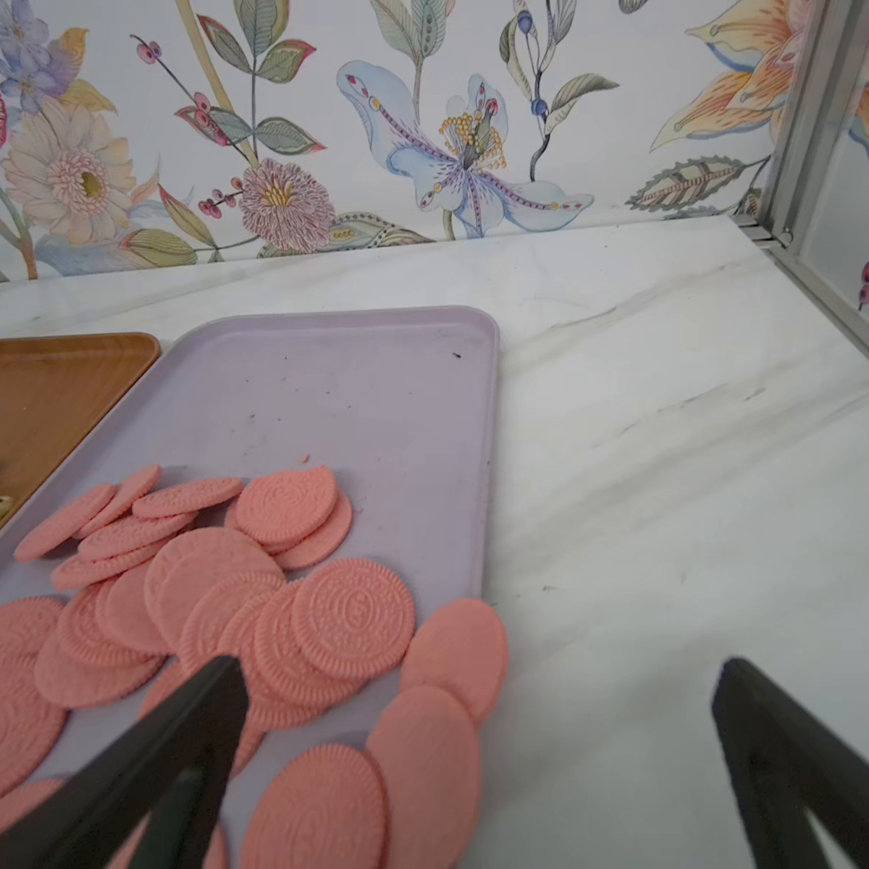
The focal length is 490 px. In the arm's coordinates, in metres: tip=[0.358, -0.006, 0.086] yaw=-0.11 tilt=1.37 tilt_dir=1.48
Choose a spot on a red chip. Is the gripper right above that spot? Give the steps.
Red chip: at (63, 523)
Spot straight below the gripper: (503, 815)
Offset right in the image: about -0.193 m
Offset up in the image: about 0.099 m
Image right, in the arm's axes = (cos(yaw), sin(yaw)) = (cos(-0.11), sin(-0.11)) = (0.994, -0.110)
Image up, in the arm's axes = (-sin(yaw), cos(yaw)) = (0.110, 0.994)
Move = offset right * image right + offset up * image up = -0.193 * (0.994, -0.110) + 0.099 * (0.110, 0.994) = (-0.181, 0.120) m
Goal = tip + move = (0.358, -0.006) + (-0.181, 0.120) = (0.177, 0.114) m
Length of the move = sqrt((-0.181)^2 + 0.120^2) = 0.217 m
Lined up (within 0.02 m)? 0.217 >= 0.02, so no
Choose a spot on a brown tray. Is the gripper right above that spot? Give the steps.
Brown tray: at (10, 400)
Spot straight below the gripper: (503, 815)
Offset right in the image: about -0.313 m
Offset up in the image: about 0.209 m
Image right, in the arm's axes = (cos(yaw), sin(yaw)) = (cos(-0.11), sin(-0.11)) = (0.994, -0.110)
Image up, in the arm's axes = (-sin(yaw), cos(yaw)) = (0.110, 0.994)
Move = offset right * image right + offset up * image up = -0.313 * (0.994, -0.110) + 0.209 * (0.110, 0.994) = (-0.288, 0.242) m
Goal = tip + move = (0.358, -0.006) + (-0.288, 0.242) = (0.070, 0.236) m
Length of the move = sqrt((-0.288)^2 + 0.242^2) = 0.376 m
Lined up (within 0.02 m)? 0.376 >= 0.02, so no
